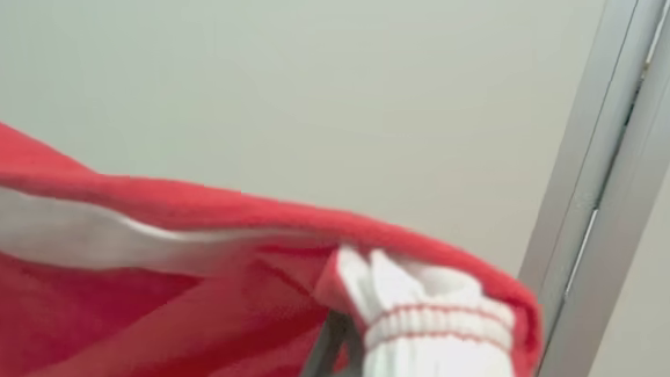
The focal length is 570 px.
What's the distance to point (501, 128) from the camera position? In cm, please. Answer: Estimated at 42.9cm.
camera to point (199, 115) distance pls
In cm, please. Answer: 58.3cm or so.
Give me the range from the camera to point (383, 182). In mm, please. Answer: I'd say 479mm.
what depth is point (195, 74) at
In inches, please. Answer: Roughly 23.1in from the viewpoint.
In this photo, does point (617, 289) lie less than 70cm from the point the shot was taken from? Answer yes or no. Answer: Yes.
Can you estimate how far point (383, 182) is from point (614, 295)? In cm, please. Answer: My estimate is 20.2cm.
